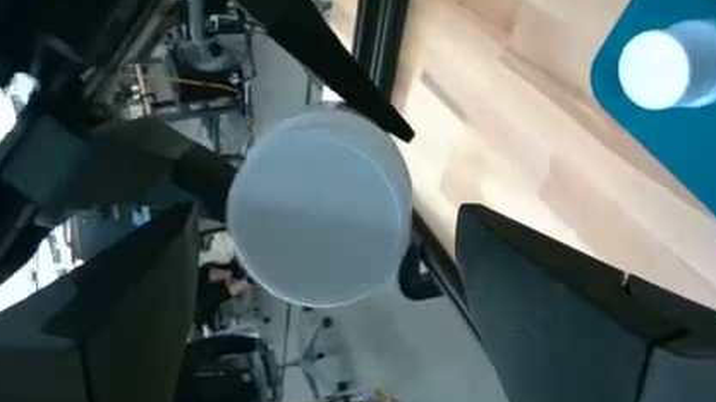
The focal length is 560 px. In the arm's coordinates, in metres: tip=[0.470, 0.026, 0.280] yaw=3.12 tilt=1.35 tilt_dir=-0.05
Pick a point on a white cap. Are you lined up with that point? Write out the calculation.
White cap: pixel (318, 213)
Going straight down, the gripper lands at: (330, 228)
Error right in the image ≈ -0.001 m
Error up in the image ≈ 0.003 m
Image right, in the arm's axes = (cos(yaw), sin(yaw)) = (cos(3.12), sin(3.12)) = (-1.000, 0.022)
Image up, in the arm's axes = (-sin(yaw), cos(yaw)) = (-0.022, -1.000)
Move = error right * image right + error up * image up = -0.001 * (-1.000, 0.022) + 0.003 * (-0.022, -1.000) = (0.001, -0.003) m
New position = tip + move = (0.470, 0.026) + (0.001, -0.003) = (0.471, 0.023) m
Distance to move = sqrt(0.001^2 + (-0.003)^2) = 0.003 m
Lined up (within 0.02 m)? 0.003 < 0.02, so yes
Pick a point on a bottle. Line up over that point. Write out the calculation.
Bottle: pixel (696, 64)
Going straight down, the gripper lands at: (330, 228)
Error right in the image ≈ -0.095 m, after correcting for the viewing angle (in raw pixels, the point is right of the landing spot)
Error up in the image ≈ 0.004 m
Image right, in the arm's axes = (cos(yaw), sin(yaw)) = (cos(3.12), sin(3.12)) = (-1.000, 0.022)
Image up, in the arm's axes = (-sin(yaw), cos(yaw)) = (-0.022, -1.000)
Move = error right * image right + error up * image up = -0.095 * (-1.000, 0.022) + 0.004 * (-0.022, -1.000) = (0.095, -0.006) m
New position = tip + move = (0.470, 0.026) + (0.095, -0.006) = (0.565, 0.020) m
Distance to move = sqrt(0.095^2 + (-0.006)^2) = 0.095 m
Lined up already (within 0.02 m)? 0.095 >= 0.02, so no
